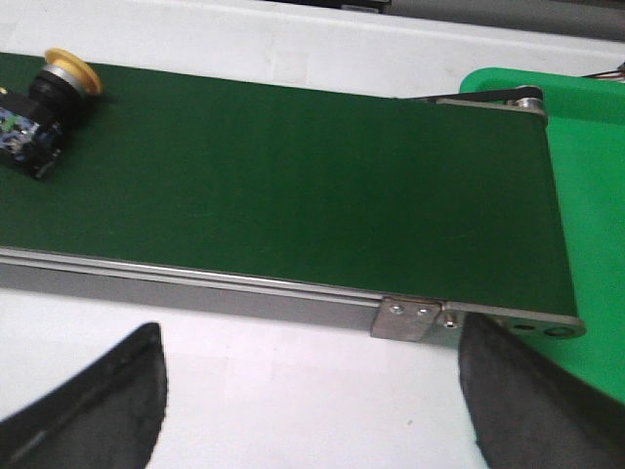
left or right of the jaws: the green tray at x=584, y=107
Right for the green tray at x=584, y=107.
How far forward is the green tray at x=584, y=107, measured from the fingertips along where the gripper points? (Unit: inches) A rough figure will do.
Looks like 13 inches.
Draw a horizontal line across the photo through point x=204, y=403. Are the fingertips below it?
No.
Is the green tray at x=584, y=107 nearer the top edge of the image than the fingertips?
Yes.
